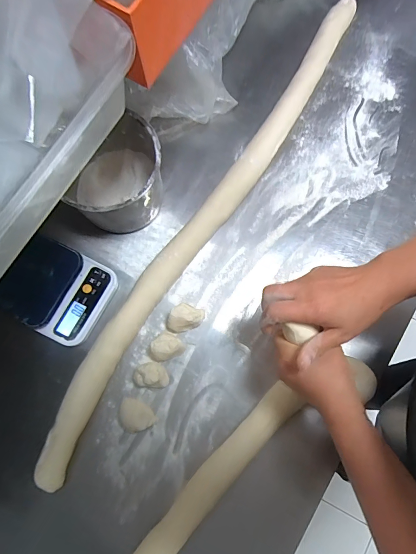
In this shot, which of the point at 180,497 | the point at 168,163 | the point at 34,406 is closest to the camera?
the point at 180,497

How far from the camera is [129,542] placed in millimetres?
443

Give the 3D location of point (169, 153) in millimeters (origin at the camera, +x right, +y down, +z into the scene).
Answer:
(-63, -210, 618)

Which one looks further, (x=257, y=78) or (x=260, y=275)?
(x=257, y=78)

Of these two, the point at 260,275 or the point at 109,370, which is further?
the point at 260,275

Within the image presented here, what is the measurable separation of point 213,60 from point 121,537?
0.736m

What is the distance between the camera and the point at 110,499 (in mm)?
466

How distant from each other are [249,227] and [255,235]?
0.017 m

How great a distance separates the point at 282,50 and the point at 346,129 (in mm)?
202

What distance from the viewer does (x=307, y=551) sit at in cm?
116.5

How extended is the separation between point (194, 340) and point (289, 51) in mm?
577

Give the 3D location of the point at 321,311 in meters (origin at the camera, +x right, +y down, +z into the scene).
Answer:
(0.119, 0.037, 0.338)

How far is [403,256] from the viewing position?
12.75 inches

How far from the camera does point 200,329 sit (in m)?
0.533

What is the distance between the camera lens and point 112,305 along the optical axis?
546 millimetres

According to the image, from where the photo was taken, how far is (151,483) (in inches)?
18.40

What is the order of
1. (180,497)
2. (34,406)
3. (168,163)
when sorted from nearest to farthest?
(180,497) → (34,406) → (168,163)

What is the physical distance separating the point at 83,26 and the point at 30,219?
157 mm

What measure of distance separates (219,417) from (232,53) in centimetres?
63.6

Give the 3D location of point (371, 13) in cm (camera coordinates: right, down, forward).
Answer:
(32.0, -50.4, 68.0)

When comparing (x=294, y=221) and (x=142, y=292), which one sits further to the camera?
(x=294, y=221)

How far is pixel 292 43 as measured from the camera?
685mm

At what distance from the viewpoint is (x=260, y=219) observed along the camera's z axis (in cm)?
58.4
